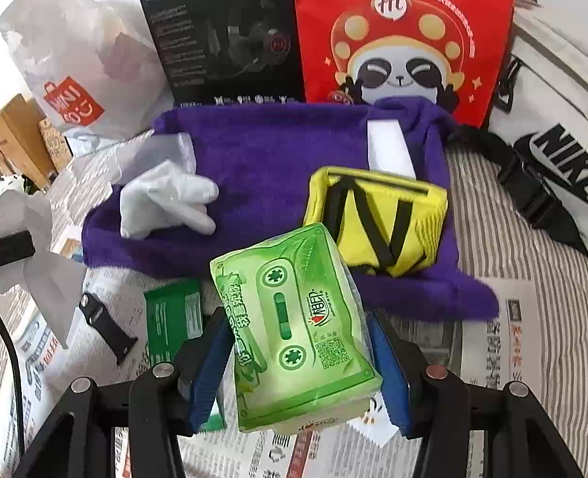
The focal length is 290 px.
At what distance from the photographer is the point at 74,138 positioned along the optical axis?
1.281 ft

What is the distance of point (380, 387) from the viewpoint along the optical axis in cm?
8.7

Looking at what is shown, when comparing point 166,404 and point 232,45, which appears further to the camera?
point 232,45

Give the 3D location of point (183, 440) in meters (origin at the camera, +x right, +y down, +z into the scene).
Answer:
(-0.082, 0.147, 0.164)

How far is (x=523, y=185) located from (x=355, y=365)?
27.5 cm

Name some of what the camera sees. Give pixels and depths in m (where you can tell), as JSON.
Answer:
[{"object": "white block", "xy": [389, 145], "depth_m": 0.231}, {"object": "yellow pouch", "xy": [379, 221], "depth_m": 0.205}, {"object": "green tissue pack", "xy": [294, 325], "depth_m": 0.100}, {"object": "white Nike bag", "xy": [578, 164]}, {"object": "green sachet", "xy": [173, 316], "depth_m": 0.220}, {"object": "purple towel", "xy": [275, 160], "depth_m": 0.311}]

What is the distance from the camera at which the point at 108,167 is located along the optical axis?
277 mm

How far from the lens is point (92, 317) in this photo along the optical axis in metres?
0.23

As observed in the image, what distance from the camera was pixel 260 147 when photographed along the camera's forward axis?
1.070 ft

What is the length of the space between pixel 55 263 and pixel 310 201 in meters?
0.18

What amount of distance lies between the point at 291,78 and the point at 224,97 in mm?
107

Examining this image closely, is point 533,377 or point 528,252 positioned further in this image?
point 528,252

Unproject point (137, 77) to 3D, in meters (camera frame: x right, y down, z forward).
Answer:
(-0.233, -0.238, 0.337)

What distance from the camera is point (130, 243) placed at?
9.09 inches

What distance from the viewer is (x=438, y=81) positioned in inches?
10.25

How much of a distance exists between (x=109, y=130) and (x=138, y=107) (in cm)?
6.1

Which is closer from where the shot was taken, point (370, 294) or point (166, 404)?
point (166, 404)

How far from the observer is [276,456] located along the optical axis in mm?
154
